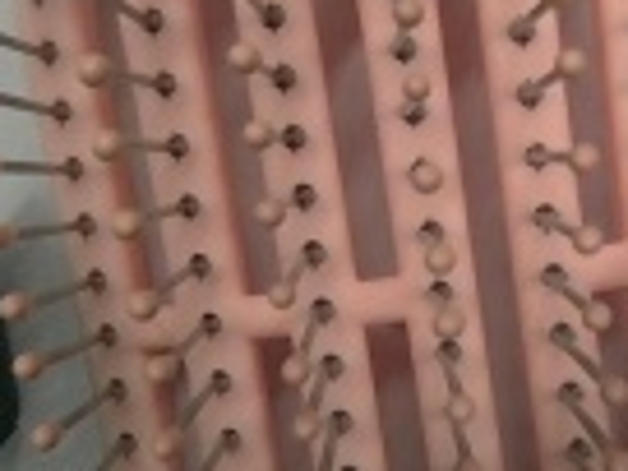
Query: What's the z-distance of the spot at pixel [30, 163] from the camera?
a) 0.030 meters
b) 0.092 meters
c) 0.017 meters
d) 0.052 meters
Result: b)
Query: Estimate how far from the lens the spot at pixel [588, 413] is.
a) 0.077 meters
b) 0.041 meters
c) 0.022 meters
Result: a)
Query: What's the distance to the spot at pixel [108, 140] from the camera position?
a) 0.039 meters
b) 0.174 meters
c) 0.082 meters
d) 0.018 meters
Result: c)
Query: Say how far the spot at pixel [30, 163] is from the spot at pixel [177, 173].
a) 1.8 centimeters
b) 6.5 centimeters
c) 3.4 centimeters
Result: a)
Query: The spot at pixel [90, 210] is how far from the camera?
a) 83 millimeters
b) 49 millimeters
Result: a)
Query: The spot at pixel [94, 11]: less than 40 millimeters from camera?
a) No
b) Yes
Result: a)
